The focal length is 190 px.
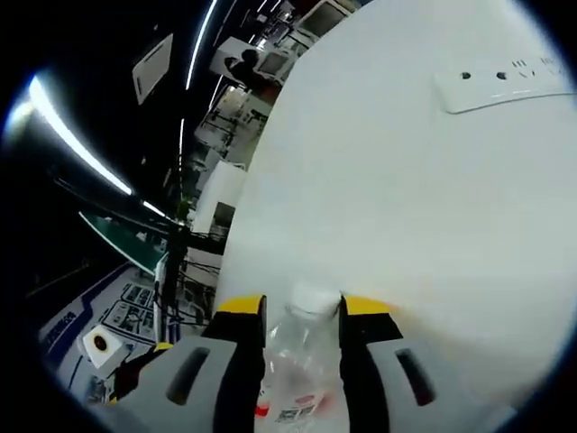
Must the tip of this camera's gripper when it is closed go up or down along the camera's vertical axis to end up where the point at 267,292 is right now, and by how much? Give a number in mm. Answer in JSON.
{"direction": "down", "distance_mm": 47}

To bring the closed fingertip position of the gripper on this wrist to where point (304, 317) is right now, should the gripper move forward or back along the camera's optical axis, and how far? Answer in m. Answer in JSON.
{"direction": "back", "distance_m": 0.027}

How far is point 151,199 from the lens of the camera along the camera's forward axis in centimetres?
386.5

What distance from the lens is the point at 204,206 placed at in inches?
65.43

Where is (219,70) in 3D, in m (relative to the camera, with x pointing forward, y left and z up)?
(3.654, 2.064, 3.595)

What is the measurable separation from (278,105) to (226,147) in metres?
4.659

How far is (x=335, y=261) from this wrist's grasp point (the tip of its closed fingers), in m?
0.030

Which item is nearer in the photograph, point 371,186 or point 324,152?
point 371,186

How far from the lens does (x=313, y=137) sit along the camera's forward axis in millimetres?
250

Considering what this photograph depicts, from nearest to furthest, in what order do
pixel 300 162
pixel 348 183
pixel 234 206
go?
pixel 348 183 → pixel 300 162 → pixel 234 206

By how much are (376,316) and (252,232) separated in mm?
265

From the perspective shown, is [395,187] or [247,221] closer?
[395,187]

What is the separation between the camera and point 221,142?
4.483m

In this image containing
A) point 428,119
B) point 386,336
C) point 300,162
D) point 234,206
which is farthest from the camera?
point 234,206

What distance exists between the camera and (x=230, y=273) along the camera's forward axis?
13.86 inches

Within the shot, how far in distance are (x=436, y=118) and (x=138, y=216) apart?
2.140 ft

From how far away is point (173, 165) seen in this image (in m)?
4.068

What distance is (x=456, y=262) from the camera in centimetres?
7.2

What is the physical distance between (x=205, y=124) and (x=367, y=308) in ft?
17.317

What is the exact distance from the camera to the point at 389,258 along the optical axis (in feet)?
0.357

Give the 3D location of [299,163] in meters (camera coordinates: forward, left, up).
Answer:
(0.257, -0.001, 0.063)

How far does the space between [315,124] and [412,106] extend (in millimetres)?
157

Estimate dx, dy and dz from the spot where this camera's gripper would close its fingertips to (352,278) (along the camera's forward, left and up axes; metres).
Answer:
(0.000, -0.028, 0.006)

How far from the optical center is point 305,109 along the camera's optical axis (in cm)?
31.4

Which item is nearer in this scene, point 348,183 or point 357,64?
point 348,183

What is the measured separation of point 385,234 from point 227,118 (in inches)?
203.06

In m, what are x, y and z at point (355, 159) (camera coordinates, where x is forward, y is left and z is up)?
(0.167, -0.052, 0.046)
